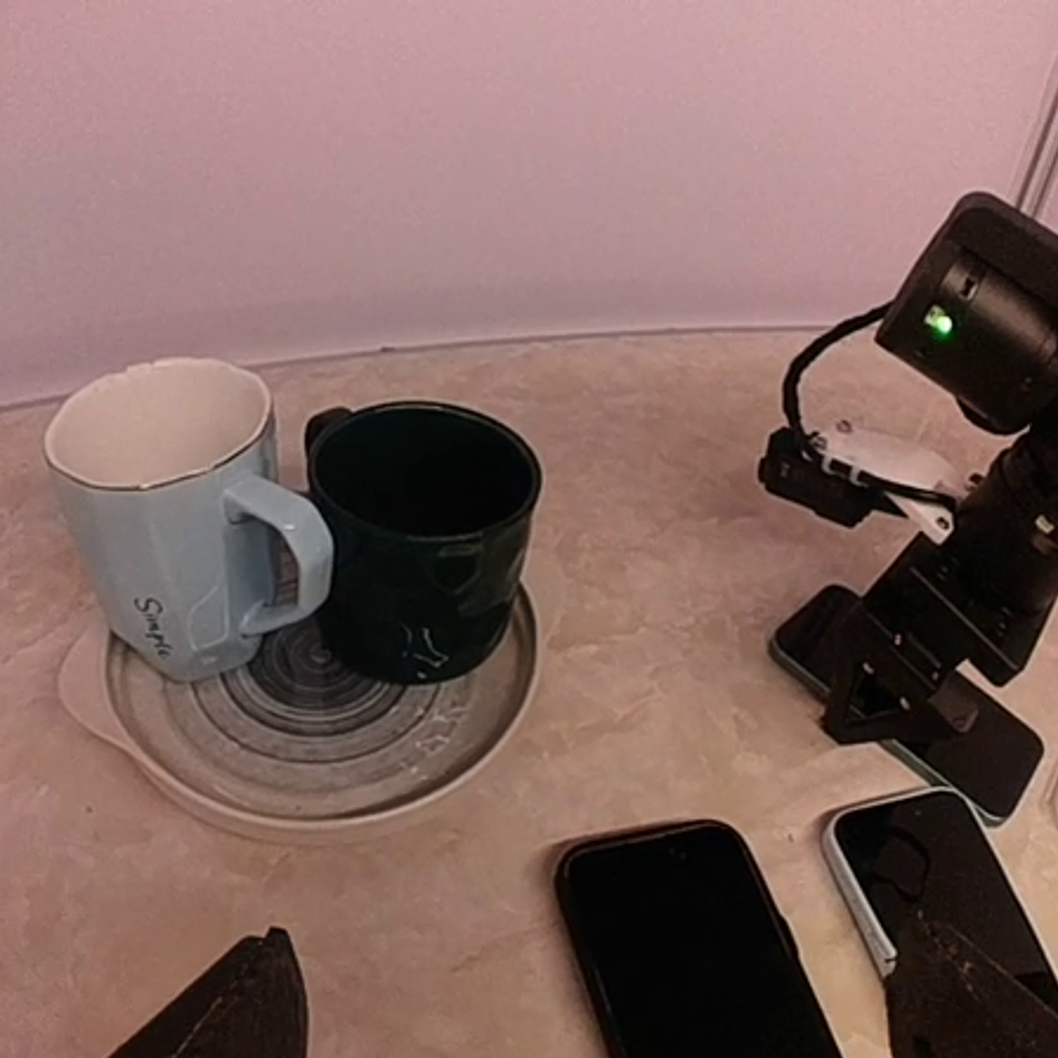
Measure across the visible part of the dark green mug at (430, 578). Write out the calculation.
True size ≈ 11.5 cm
Opposite edges: (419, 403), (437, 681)
Size in pixels = √((437 - 419)² + (681 - 403)²) = 279 px
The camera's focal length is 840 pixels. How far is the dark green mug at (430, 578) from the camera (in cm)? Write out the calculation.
Distance = focal length × true size / size in pixels = 840 × 11.5 / 279 = 34.6 cm
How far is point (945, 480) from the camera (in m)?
0.33
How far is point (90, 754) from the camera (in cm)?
29.2
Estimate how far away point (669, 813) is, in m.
0.33
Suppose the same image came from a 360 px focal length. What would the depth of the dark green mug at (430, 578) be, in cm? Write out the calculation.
Distance = focal length × true size / size in pixels = 360 × 11.5 / 279 = 14.8 cm
